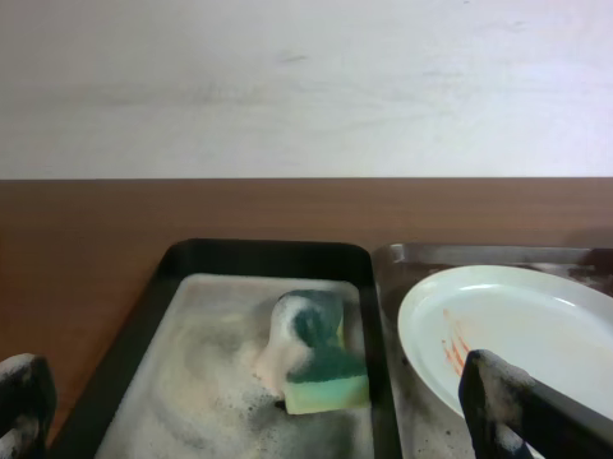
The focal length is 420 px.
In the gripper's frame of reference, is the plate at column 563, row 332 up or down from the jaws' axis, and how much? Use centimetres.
down: 13.9
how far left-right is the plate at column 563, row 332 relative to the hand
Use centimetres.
right: 23.8
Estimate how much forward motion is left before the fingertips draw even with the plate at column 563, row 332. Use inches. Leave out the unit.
7.2
